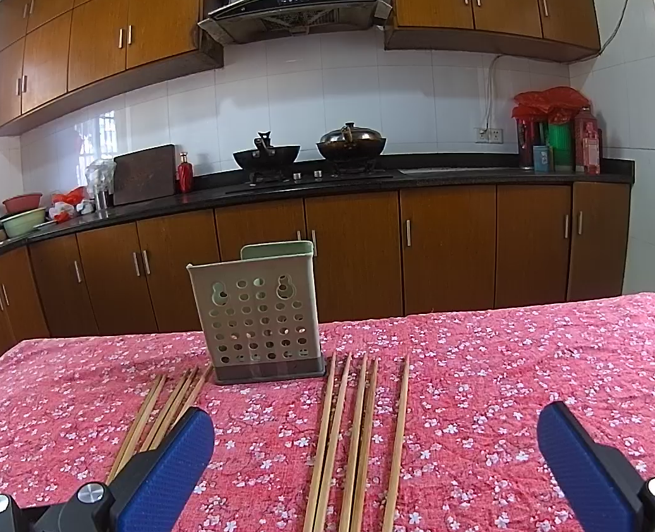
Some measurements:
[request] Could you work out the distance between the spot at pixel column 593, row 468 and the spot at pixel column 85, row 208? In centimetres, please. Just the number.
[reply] 257.3
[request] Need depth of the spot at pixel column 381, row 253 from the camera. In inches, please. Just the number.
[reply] 63.0
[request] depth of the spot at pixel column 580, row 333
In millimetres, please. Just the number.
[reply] 449
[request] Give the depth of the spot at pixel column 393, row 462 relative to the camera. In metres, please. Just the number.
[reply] 0.279
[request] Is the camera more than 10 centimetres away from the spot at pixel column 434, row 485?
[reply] yes
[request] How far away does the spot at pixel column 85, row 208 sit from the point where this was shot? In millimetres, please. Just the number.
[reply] 2065
